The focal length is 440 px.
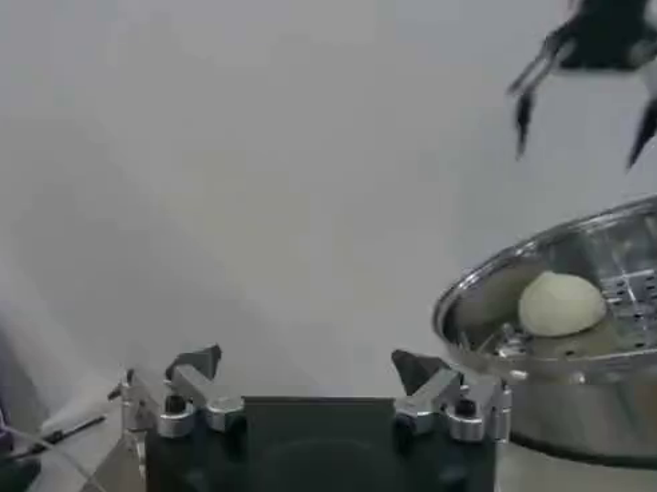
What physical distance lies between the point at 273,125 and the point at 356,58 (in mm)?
152

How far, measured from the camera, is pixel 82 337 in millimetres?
719

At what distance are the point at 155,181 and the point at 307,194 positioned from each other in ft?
0.787

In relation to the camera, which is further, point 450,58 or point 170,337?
point 170,337

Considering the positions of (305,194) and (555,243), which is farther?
(305,194)

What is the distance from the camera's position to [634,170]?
0.661 meters

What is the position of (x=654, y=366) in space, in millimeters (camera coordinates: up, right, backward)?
(-64, 171, -249)

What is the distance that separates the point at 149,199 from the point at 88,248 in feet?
0.440

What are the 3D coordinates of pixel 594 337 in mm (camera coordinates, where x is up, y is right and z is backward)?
(-83, 239, -421)

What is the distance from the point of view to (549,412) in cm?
29.2

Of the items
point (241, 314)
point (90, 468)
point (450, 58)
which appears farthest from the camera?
point (241, 314)

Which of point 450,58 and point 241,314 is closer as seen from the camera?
point 450,58

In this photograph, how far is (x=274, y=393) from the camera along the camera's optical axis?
74.0cm

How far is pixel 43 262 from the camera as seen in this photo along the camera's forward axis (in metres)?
0.695

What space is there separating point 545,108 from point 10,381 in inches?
38.36

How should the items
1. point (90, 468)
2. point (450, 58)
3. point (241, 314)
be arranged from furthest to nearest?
point (241, 314) → point (450, 58) → point (90, 468)

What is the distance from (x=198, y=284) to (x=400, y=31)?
486 mm

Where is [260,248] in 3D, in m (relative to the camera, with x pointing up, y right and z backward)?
(-0.003, -0.110, -0.693)

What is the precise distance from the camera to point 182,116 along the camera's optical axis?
2.153 feet

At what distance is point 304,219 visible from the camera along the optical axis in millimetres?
685

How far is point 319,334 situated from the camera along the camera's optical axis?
0.720 meters

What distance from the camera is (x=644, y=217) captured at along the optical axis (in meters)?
0.463

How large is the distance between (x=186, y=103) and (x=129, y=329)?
0.384 m
